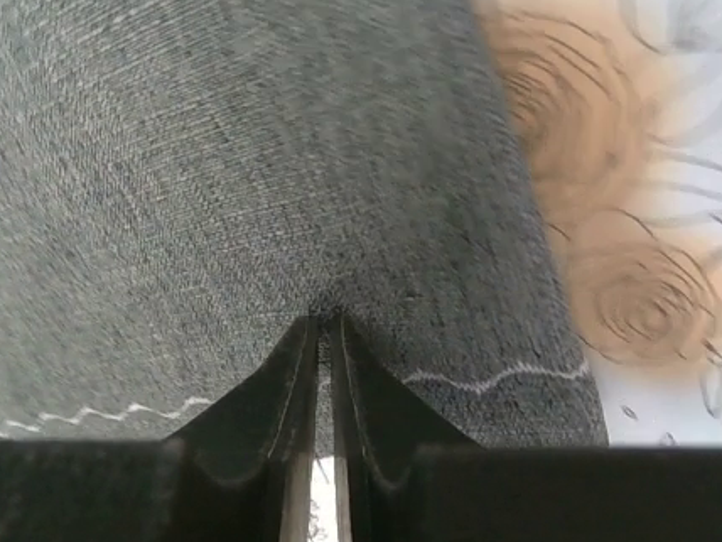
Is the spot at pixel 80,532 nearer than 2 cm to the camera or not? (yes/no)
Answer:
No.
Is the floral cover at 667,169 nearer to the point the photo was taken from than the cloth at 129,85? (yes/no)
Answer:
Yes.
If I'm looking through this camera, how far away is the spot at pixel 240,61? No need to be exact.
Answer:
Roughly 12 cm from the viewpoint.
In the actual world, the spot at pixel 80,532 is how far from the cloth at 129,85? No need to be exact.
Answer:
approx 12 cm
Compute the depth of the spot at pixel 336,222 in camera coordinates. No need to be exact.
Answer:
It's roughly 14 cm from the lens.
Tell me the distance from the camera to the spot at pixel 621,245. No need to be exact.
Answer:
It's 12 cm away.
Checking: how far is the spot at pixel 226,188 from the floral cover at 667,169? No need to be exact.
Answer:
roughly 8 cm
Check if the spot at pixel 253,336 is closer to camera than the spot at pixel 274,179. (yes/no)
Answer:
No.
